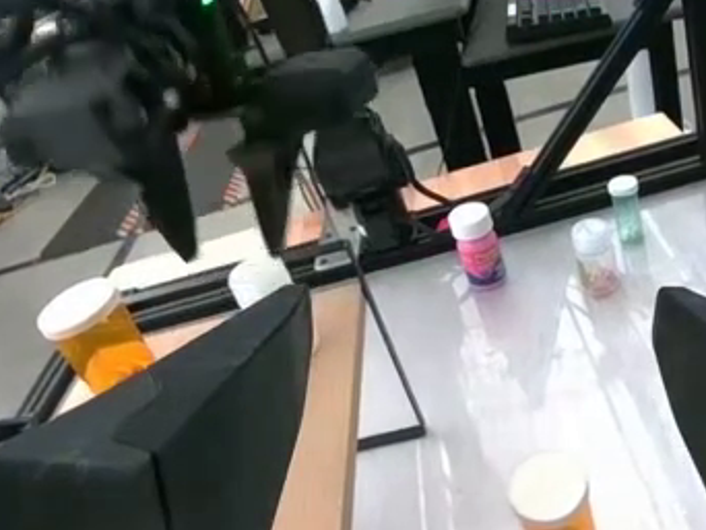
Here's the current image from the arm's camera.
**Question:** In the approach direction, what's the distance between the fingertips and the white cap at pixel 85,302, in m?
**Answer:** 0.242 meters

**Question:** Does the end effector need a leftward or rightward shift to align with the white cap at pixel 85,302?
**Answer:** left

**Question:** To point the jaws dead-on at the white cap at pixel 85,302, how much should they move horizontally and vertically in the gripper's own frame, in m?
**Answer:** 0.206 meters left and 0.131 meters down

